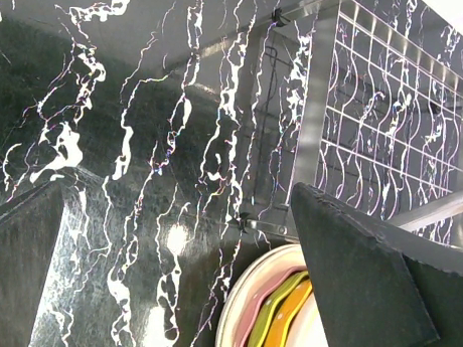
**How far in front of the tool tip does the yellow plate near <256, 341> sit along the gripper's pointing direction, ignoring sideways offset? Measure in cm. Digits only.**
1.3

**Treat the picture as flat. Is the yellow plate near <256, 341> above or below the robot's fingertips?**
below

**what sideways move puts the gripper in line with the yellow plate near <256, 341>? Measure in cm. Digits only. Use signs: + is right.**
7.1

